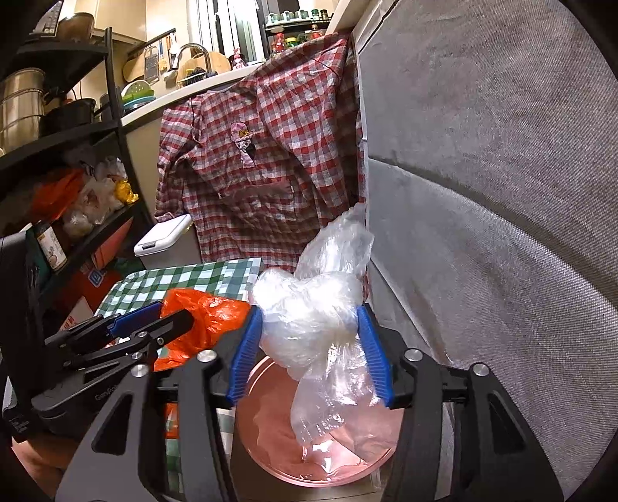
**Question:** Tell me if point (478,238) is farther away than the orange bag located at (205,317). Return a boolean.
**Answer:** False

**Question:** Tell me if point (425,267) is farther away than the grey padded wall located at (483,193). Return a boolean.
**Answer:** True

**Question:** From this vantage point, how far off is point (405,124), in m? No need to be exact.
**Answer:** That's 0.22 m.

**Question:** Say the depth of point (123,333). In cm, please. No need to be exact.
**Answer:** Somewhere near 14 cm.

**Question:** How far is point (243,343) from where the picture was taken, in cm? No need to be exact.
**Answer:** Point (243,343) sits about 9 cm away.

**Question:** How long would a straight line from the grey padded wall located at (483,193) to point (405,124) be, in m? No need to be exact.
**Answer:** approx 0.14 m

